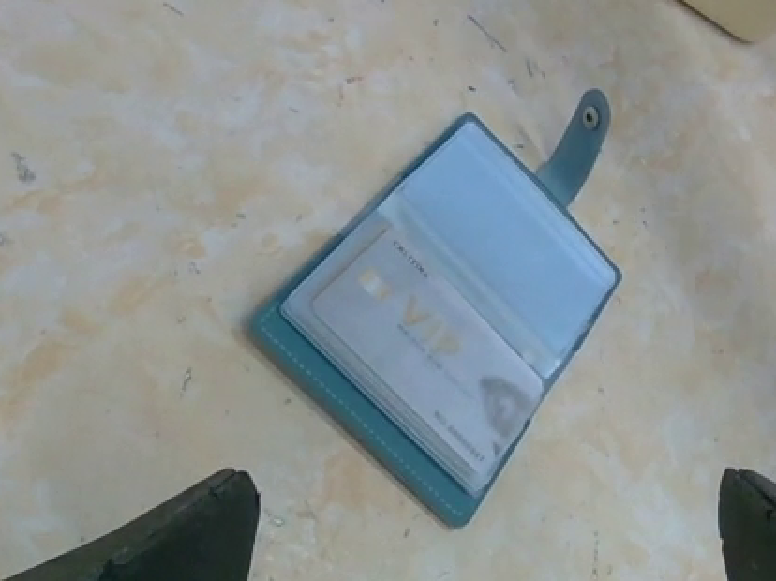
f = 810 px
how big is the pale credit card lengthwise 88 millimeters
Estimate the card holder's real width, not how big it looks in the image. 100 millimeters
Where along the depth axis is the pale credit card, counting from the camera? 294 millimeters
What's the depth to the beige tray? 482 millimeters
